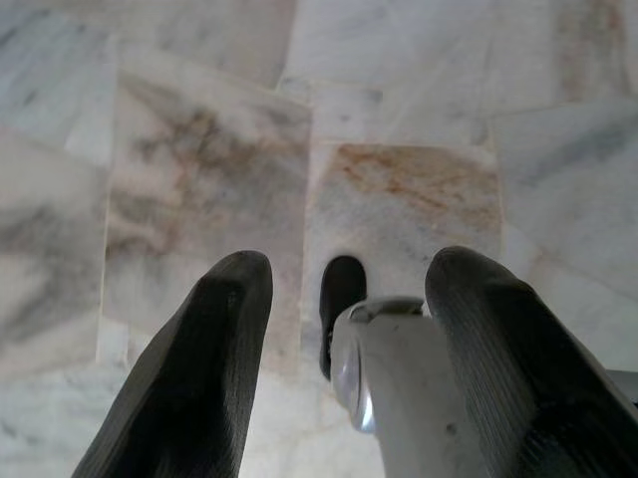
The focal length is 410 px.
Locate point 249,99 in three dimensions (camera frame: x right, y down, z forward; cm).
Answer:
(-12.3, -23.4, 67.0)

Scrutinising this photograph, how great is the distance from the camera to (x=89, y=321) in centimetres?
66.4

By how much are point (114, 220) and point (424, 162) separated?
0.523 meters

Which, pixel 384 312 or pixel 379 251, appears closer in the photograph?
pixel 384 312

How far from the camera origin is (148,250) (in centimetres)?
66.6

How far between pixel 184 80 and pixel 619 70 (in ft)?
2.410

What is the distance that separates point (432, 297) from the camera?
0.369 ft

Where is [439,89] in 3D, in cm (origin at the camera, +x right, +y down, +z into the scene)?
(19.3, -25.2, 67.3)

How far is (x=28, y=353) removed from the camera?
66.2 centimetres

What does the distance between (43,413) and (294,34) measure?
755mm

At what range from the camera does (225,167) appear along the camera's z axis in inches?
26.26

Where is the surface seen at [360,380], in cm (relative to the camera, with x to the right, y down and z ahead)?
(2.6, 9.9, 28.2)

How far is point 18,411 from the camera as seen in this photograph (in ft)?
2.171

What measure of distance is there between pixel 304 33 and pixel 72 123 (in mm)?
417

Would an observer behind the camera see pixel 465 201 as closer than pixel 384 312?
No

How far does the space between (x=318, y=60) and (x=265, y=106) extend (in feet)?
0.385

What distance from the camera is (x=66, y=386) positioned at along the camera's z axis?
0.663 m

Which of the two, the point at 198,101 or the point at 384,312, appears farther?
the point at 198,101

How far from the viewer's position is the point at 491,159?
672 millimetres

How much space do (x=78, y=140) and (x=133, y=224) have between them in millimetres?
169

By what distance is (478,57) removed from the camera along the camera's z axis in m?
0.676
